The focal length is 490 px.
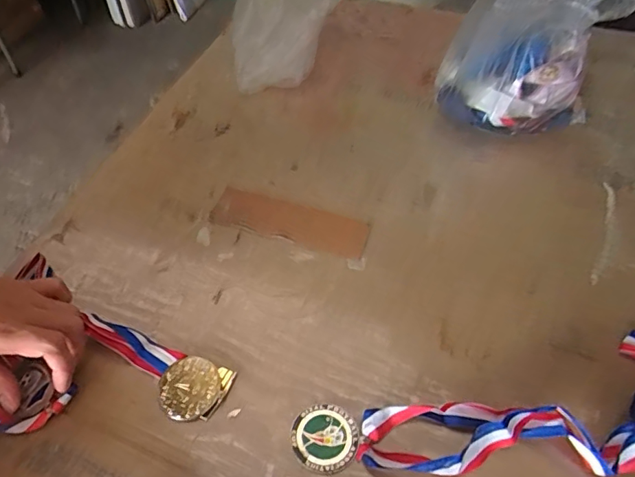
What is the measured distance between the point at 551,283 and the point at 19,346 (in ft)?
1.42

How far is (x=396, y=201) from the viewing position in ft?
1.71

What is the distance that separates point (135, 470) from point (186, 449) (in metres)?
0.04

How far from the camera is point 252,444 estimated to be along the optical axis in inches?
13.98

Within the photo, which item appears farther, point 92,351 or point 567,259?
point 567,259

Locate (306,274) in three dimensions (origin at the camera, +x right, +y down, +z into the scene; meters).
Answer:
(-0.013, 0.035, 0.464)

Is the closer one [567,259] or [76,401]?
[76,401]

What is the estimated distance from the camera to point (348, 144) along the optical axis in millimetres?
581

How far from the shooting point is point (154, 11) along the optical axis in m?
2.33

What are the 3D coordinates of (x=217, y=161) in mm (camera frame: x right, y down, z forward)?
(-117, -88, 551)

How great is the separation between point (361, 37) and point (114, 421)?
2.042ft

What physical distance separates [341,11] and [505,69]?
0.36 m

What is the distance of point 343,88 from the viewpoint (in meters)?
0.65

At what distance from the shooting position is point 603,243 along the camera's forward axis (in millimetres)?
480

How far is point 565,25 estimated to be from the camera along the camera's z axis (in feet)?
1.56

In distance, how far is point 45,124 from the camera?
186.9cm

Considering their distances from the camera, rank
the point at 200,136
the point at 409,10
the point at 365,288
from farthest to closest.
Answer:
the point at 409,10 > the point at 200,136 > the point at 365,288

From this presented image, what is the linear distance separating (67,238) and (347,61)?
44.2cm

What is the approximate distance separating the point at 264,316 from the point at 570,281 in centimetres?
26.9

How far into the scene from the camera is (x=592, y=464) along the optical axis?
0.34 metres

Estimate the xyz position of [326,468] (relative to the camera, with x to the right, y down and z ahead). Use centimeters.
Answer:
(0.4, 16.3, 34.5)

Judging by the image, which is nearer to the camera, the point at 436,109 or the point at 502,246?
the point at 502,246

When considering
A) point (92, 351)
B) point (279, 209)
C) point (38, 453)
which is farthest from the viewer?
point (279, 209)
